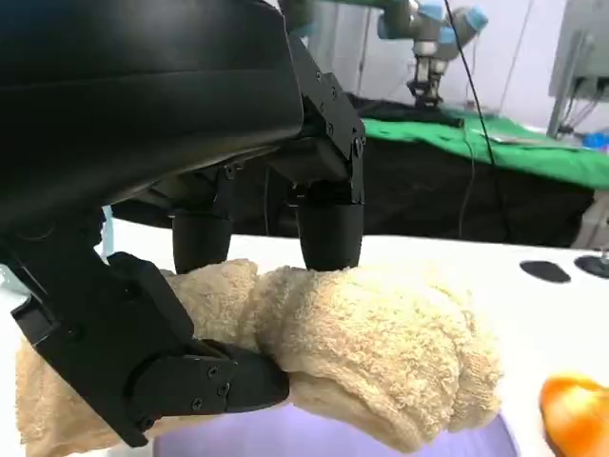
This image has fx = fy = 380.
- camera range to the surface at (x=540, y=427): 0.241 m
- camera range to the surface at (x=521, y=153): 0.775 m
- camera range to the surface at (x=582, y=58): 1.168 m
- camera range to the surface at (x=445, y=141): 0.789 m
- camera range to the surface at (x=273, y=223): 0.888 m
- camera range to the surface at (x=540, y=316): 0.366 m
